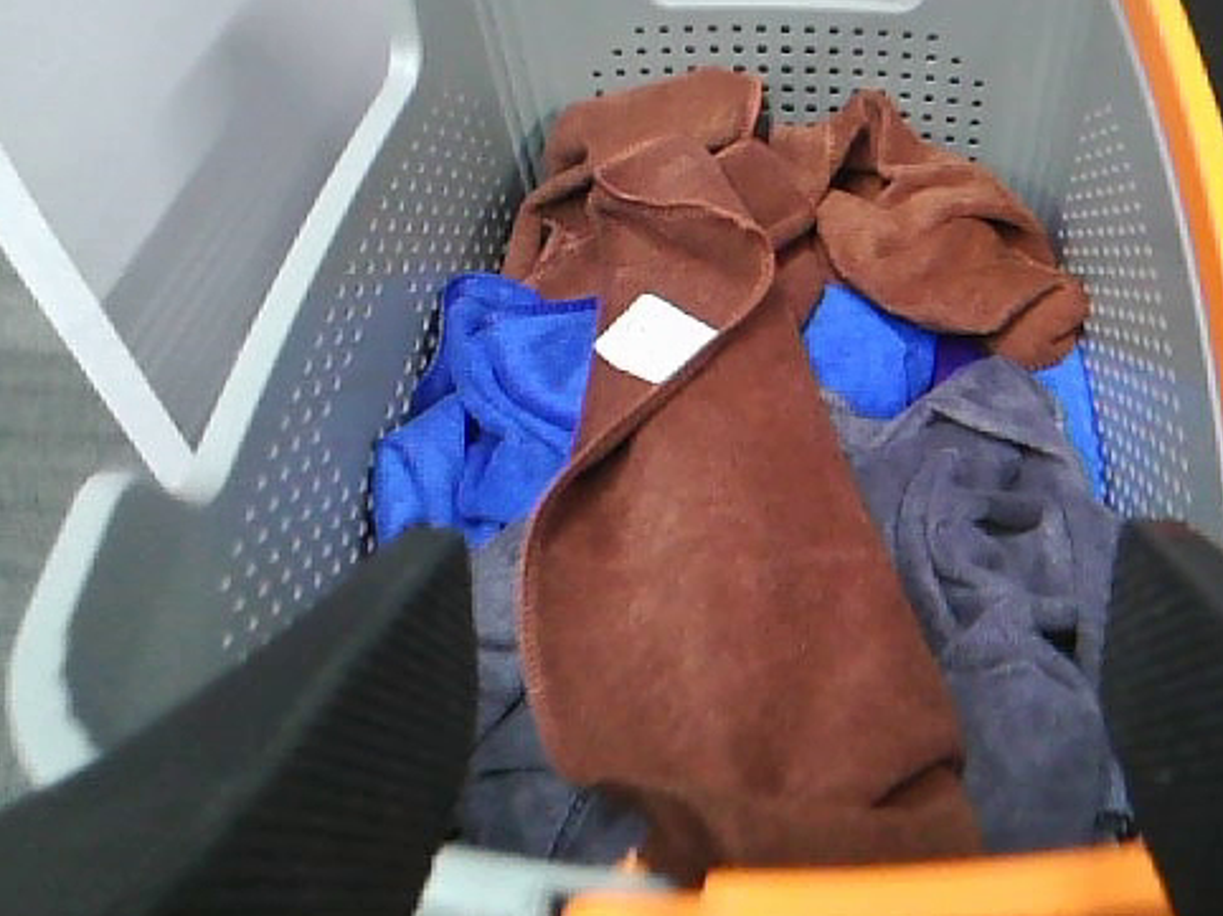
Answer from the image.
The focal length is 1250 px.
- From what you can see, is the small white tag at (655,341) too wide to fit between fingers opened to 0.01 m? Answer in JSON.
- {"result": true}
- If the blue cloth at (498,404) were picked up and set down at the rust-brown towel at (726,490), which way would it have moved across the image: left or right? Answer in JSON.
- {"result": "right"}
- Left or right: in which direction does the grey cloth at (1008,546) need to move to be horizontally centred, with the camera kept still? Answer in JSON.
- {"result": "left"}
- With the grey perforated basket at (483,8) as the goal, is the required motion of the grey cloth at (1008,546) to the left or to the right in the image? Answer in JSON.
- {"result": "left"}
